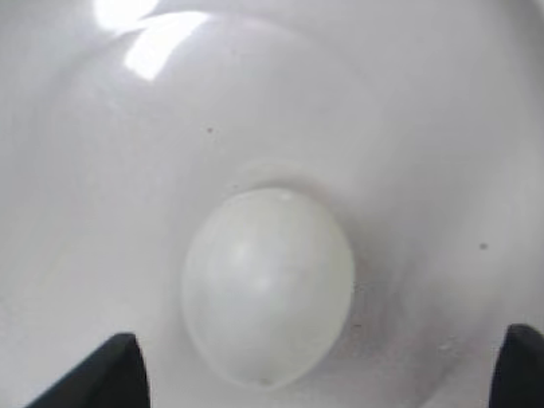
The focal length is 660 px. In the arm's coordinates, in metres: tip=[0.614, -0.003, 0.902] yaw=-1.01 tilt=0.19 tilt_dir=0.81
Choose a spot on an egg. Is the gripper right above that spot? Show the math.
Egg: at (269, 286)
Where the gripper would land: (333, 251)
Offset right in the picture ≈ -0.021 m
Offset up in the picture ≈ -0.013 m
Picture right, in the arm's axes = (cos(yaw), sin(yaw)) = (cos(-1.01), sin(-1.01)) = (0.532, -0.847)
Picture up, in the arm's axes = (-sin(yaw), cos(yaw)) = (0.847, 0.532)
Move = offset right × picture right + offset up × picture up = -0.021 × (0.532, -0.847) + (-0.013) × (0.847, 0.532) = (-0.022, 0.011) m
Target = tip + move = (0.614, -0.003) + (-0.022, 0.011) = (0.592, 0.008) m
Distance to move = √((-0.022)² + 0.011²) = 0.025 m
Lined up (within 0.02 m)? 0.025 ≥ 0.02, so no
